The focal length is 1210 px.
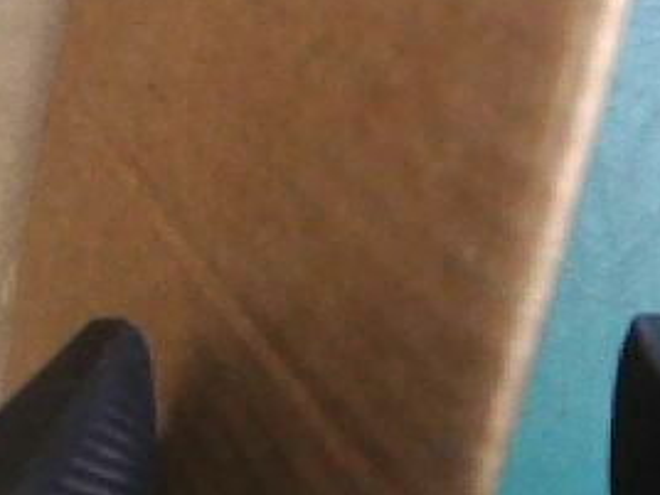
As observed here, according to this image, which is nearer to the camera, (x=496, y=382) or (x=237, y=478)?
(x=496, y=382)

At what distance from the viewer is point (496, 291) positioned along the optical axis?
0.089 m

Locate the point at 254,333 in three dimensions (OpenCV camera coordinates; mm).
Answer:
(-7, 8, 121)

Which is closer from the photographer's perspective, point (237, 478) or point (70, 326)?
point (237, 478)

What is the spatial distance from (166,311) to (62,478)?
4.5 cm

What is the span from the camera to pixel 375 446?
4.02 inches

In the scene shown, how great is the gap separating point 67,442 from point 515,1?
0.048 m

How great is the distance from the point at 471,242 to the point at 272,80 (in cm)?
3.5

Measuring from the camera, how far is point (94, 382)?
0.105 meters

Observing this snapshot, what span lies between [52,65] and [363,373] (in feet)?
0.318

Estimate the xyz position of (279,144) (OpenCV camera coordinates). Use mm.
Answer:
(-5, -10, 116)

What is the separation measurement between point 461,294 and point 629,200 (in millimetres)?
109

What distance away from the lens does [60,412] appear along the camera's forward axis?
0.330 ft

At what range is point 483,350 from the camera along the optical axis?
90 millimetres

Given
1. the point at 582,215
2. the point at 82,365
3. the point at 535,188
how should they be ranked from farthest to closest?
the point at 582,215, the point at 82,365, the point at 535,188

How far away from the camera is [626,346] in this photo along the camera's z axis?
4.59 inches

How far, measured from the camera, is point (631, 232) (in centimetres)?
19.6

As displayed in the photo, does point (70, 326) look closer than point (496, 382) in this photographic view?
No

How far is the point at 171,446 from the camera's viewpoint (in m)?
0.135

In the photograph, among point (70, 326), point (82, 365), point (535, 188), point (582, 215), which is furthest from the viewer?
point (582, 215)

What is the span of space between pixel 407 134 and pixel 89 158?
0.247 ft

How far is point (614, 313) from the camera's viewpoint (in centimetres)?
20.0

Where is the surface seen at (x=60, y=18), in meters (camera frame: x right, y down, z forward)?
(-0.040, -0.034, 0.179)
